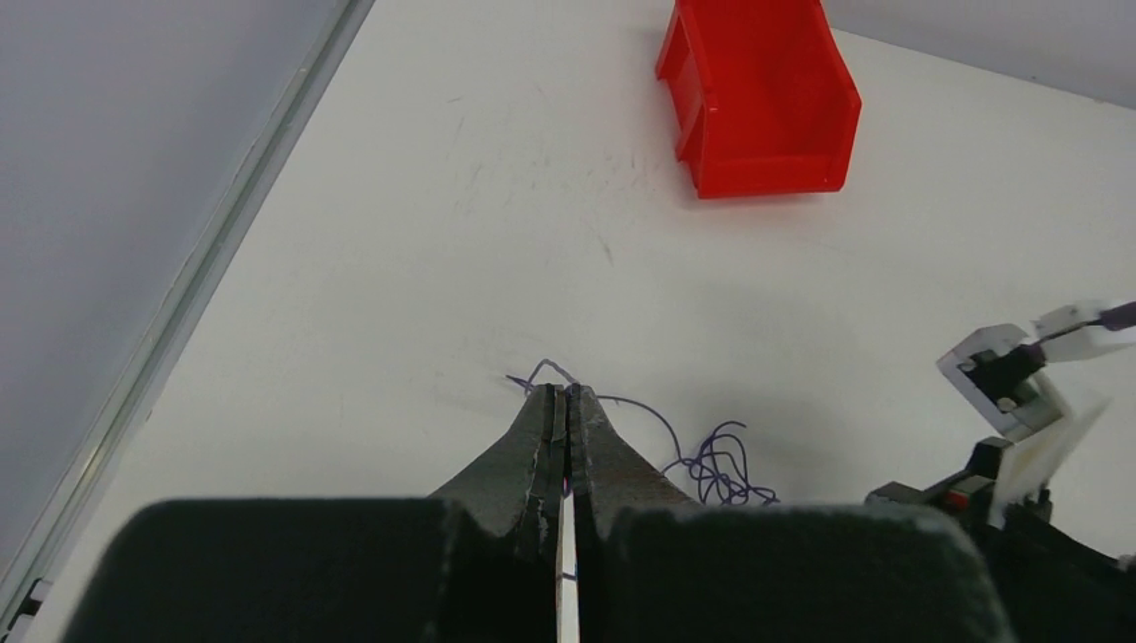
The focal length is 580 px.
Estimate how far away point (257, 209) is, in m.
0.44
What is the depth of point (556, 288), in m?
0.43
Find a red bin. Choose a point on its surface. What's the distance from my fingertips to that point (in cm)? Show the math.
Where the fingertips would meet: at (570, 399), depth ≈ 14.9 cm
Red bin: at (750, 67), depth ≈ 53.1 cm
Forward = object depth - fingertip depth = 53.1 - 14.9 = 38.2 cm
Right of the fingertips ≈ 16.2 cm
Down from the fingertips ≈ -25.7 cm
Distance = √(forward² + right² + down²) = √(38.2² + 16.2² + (-25.7)²) = 48.8 cm
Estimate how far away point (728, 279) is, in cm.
44.5
